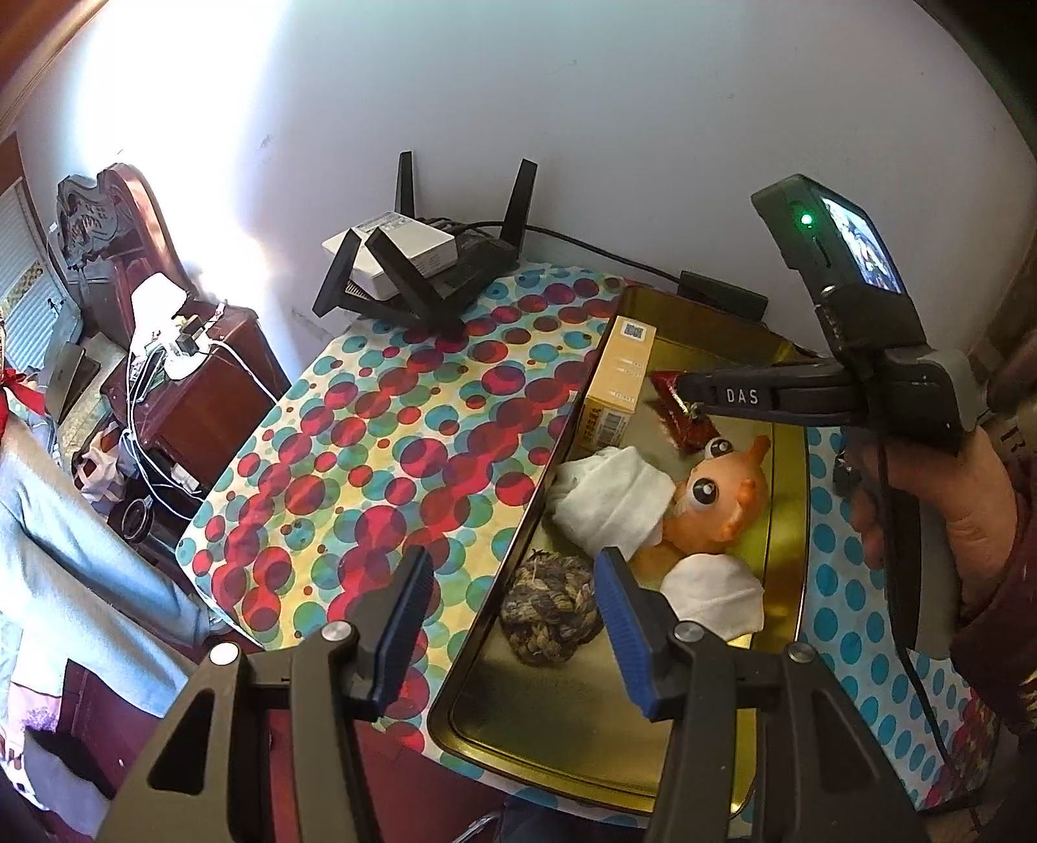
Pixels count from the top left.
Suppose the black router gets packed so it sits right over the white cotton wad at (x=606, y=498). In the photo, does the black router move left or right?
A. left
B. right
B. right
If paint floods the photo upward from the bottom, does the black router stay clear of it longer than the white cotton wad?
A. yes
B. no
A. yes
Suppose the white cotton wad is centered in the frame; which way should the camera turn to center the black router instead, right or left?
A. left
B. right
A. left
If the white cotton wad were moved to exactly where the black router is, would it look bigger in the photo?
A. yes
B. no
B. no
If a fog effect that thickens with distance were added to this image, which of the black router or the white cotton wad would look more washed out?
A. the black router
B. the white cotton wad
A. the black router
